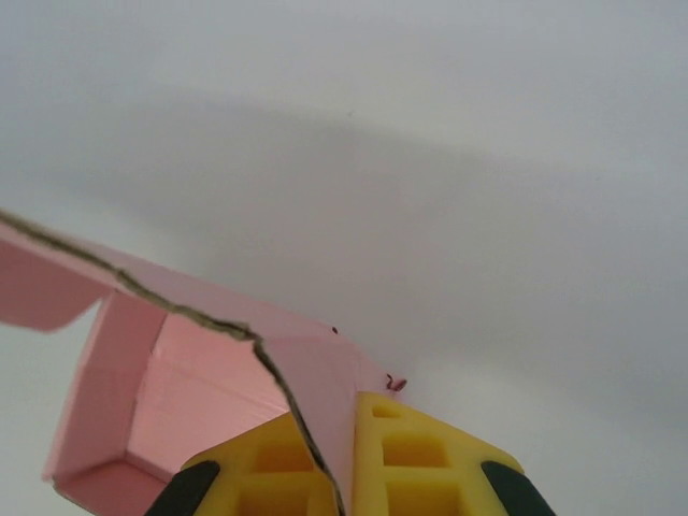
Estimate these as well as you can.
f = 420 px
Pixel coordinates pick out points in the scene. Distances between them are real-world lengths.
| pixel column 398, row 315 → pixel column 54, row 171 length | 30 cm |
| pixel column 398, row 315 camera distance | 25 cm |
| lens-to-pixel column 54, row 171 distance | 33 cm |
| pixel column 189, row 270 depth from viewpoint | 28 cm |
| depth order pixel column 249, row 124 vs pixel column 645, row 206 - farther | pixel column 249, row 124 |
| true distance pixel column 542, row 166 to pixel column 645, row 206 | 7 cm |
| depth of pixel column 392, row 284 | 26 cm |
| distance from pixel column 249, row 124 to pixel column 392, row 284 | 17 cm |
